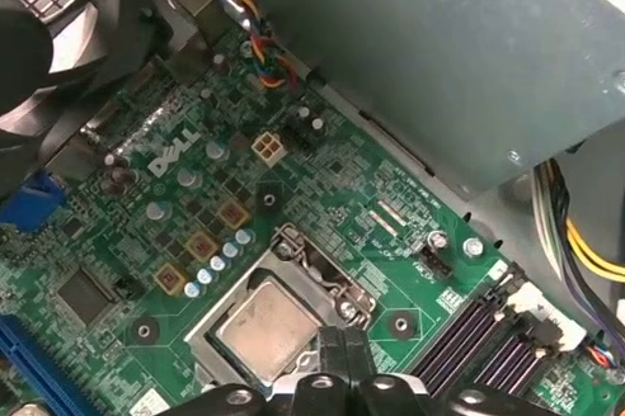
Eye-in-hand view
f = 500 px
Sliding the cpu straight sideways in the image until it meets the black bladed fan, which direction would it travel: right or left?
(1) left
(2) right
1
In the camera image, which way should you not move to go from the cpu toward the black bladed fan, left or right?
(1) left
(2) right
2
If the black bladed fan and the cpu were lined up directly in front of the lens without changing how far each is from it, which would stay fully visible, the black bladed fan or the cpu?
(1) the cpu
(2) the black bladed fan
2
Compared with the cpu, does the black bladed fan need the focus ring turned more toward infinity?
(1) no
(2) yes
1
